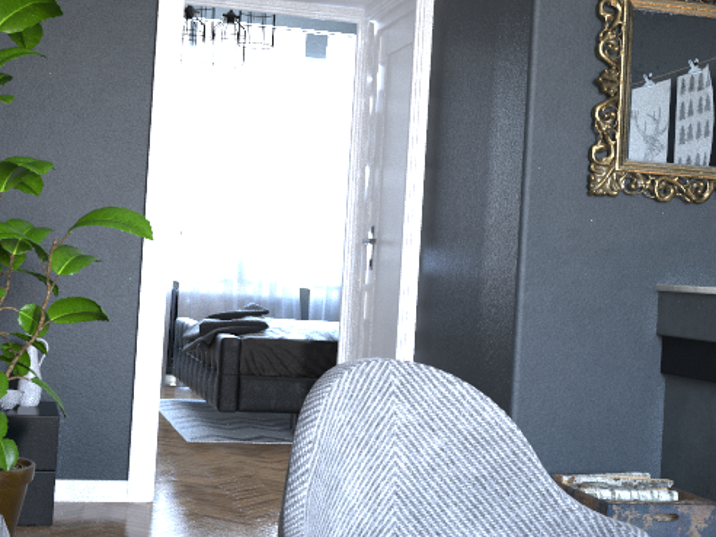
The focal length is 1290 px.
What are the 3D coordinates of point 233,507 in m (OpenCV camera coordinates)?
(-0.49, 0.94, 5.09)

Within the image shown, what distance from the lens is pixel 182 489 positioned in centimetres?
541

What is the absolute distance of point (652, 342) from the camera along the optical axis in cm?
443

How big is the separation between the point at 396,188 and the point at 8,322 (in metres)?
1.85

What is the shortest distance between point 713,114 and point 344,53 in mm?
5773

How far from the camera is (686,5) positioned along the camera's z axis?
174 inches

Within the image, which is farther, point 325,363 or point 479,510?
point 325,363

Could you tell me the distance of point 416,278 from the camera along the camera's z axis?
5361mm

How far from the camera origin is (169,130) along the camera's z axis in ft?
16.7

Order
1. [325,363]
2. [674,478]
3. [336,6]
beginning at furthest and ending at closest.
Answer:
[325,363]
[336,6]
[674,478]

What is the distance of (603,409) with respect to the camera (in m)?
4.38

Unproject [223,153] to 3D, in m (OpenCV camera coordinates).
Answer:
(-1.02, -0.87, 9.73)

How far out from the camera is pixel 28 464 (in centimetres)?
402

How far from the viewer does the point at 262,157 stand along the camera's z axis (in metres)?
9.80

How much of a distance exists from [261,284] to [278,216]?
21.5 inches

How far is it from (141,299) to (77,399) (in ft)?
1.52

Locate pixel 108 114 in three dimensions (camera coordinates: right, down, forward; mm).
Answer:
(-982, -608, 5061)

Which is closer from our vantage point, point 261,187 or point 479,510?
point 479,510

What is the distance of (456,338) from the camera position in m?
4.86

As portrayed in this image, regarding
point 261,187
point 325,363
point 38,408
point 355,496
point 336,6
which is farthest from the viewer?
point 261,187

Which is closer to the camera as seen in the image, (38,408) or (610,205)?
(610,205)

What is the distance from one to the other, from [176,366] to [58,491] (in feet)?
12.1

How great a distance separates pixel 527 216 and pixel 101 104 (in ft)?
5.93
